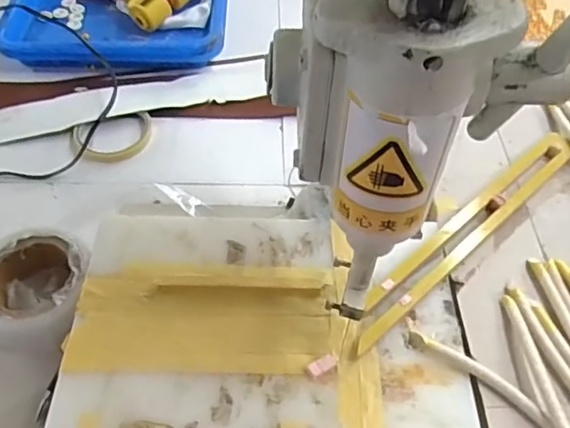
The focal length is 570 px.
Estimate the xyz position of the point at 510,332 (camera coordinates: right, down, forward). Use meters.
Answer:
(0.170, 0.088, 0.444)

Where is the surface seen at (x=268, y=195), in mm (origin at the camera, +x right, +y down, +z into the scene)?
(-17, -19, 598)

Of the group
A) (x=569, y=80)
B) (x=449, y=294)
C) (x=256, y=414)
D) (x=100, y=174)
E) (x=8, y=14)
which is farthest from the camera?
(x=8, y=14)

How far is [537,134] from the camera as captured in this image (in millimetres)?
568

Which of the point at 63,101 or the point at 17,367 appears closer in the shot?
the point at 17,367

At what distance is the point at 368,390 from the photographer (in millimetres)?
416

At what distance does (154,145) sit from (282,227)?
210mm

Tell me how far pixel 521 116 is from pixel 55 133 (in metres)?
0.501

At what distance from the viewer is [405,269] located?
1.534 feet

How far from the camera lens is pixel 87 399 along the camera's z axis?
0.404 m

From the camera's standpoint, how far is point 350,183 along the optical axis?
30.1 centimetres

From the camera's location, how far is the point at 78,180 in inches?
23.23

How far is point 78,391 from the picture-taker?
1.334ft

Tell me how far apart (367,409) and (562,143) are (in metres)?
0.324

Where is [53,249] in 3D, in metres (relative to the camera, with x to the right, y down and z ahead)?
(-0.207, 0.031, 0.505)

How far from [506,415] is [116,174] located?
42.2 centimetres

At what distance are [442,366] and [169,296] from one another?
0.212 m

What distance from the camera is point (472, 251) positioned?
48.9cm

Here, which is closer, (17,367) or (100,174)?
(17,367)

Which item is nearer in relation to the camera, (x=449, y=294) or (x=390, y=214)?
(x=390, y=214)

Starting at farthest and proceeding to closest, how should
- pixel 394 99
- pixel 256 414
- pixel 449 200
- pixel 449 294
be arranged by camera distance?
1. pixel 449 200
2. pixel 449 294
3. pixel 256 414
4. pixel 394 99

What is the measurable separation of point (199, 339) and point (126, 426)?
7.7cm

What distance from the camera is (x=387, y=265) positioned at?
473 millimetres
